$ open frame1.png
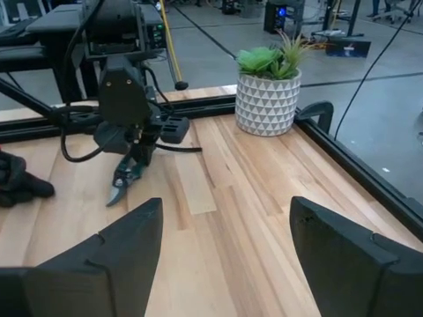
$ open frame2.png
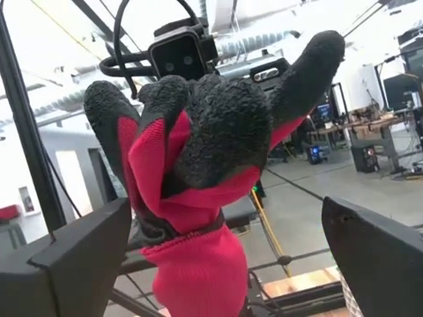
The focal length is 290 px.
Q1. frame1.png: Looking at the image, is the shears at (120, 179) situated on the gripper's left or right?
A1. left

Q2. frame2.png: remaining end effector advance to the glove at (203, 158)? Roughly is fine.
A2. 1 cm

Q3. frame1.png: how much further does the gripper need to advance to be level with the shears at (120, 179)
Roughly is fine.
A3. 35 cm

